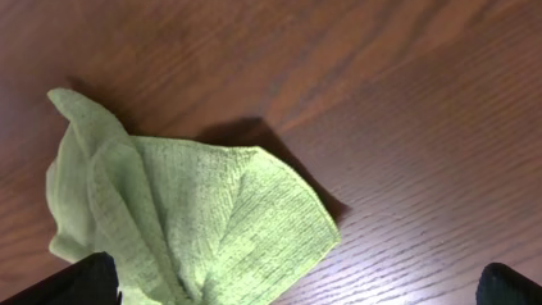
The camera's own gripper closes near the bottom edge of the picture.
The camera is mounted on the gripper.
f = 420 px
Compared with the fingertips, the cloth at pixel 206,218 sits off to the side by 7 cm to the left.
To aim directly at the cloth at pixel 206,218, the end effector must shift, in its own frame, down.
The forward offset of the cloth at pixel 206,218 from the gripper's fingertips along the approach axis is 18 cm.
